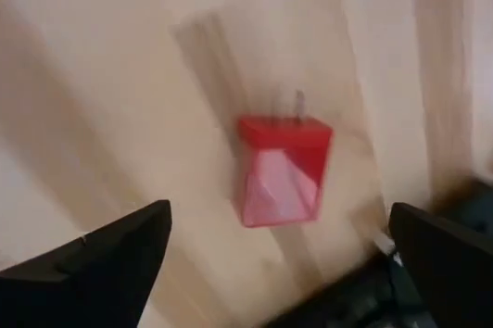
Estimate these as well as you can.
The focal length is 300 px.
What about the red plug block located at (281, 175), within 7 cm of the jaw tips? Yes
